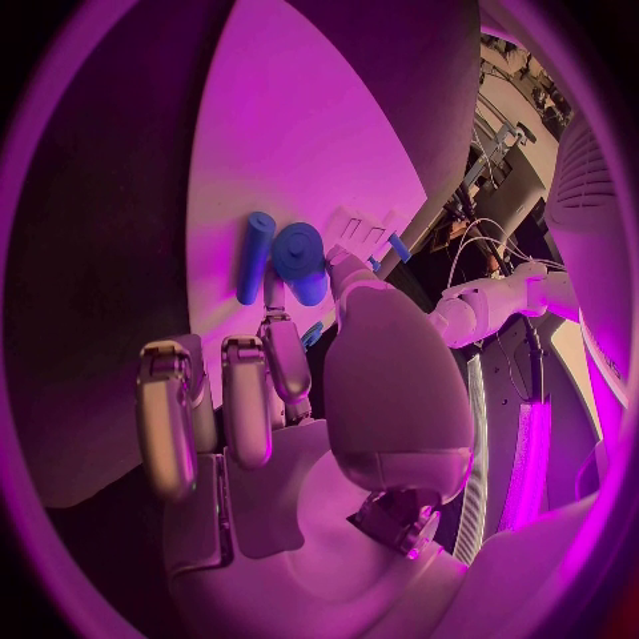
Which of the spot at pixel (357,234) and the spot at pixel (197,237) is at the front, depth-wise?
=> the spot at pixel (197,237)
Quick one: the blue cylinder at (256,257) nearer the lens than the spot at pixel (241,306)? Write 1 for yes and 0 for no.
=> 1
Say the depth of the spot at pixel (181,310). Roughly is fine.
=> 10 centimeters
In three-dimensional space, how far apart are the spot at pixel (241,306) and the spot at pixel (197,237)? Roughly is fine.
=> 7 centimeters
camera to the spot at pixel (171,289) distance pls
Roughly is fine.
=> 8 centimeters
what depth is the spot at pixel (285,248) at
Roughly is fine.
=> 11 centimeters
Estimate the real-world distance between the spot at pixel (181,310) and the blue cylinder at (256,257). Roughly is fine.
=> 6 centimeters
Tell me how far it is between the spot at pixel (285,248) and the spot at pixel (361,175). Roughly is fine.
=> 8 centimeters
